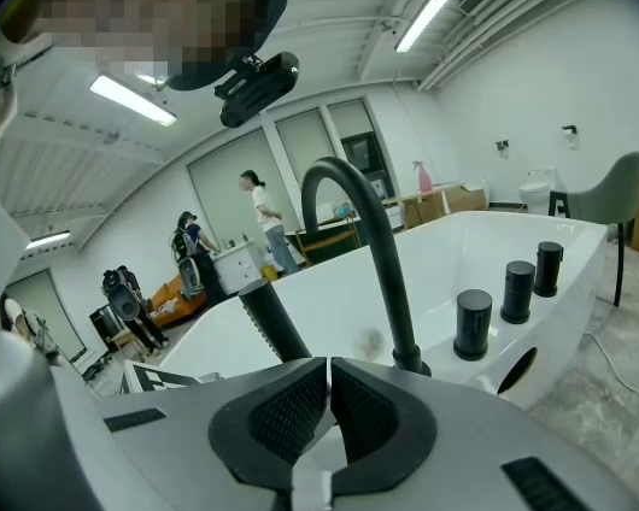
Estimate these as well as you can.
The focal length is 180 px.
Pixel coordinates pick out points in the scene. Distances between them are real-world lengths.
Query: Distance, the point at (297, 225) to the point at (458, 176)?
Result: 10.2 feet
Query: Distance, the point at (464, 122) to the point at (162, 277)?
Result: 20.1 feet
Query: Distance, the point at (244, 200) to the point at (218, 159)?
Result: 2.8 feet
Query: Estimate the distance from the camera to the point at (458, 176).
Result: 9.0 feet
